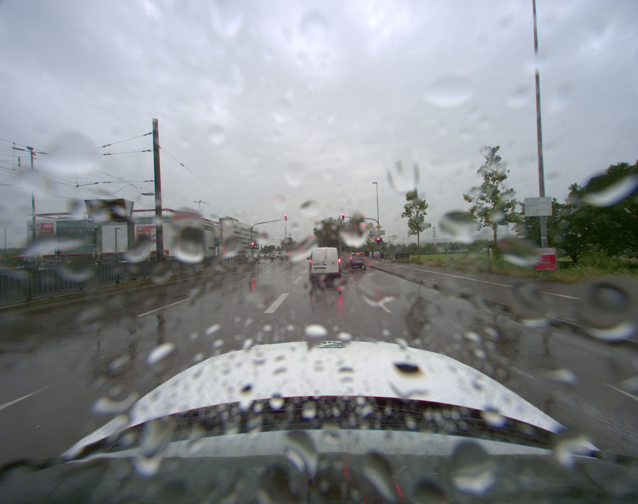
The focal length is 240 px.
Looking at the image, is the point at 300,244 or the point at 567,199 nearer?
the point at 300,244

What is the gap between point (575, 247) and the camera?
33.0m

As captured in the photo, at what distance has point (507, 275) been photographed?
11.1m

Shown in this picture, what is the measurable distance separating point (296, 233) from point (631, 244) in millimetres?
41277

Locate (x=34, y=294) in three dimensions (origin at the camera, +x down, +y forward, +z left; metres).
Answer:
(1.25, 6.88, 8.32)

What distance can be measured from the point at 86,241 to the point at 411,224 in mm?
44729

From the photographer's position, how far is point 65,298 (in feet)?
24.9

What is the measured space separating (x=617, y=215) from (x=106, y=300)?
54353 mm

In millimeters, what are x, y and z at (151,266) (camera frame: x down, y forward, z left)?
(740, 11581, 8325)

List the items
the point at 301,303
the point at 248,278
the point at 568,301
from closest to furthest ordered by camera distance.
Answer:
the point at 568,301, the point at 301,303, the point at 248,278

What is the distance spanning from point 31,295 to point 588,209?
4723cm

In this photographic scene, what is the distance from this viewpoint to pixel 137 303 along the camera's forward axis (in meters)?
10.6

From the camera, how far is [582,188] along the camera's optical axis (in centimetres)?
3526

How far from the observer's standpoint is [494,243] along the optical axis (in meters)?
14.2

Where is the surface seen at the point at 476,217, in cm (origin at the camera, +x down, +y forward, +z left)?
(-197, 1425, -913)

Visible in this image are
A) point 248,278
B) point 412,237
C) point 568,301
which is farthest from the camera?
point 412,237

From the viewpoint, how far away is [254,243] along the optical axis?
32.0 meters

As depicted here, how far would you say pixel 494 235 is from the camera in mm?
14194

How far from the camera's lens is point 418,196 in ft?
83.9

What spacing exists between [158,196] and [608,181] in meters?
45.8

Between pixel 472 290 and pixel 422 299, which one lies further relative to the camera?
pixel 472 290

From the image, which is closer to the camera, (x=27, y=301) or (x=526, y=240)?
(x=27, y=301)

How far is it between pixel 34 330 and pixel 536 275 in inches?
694
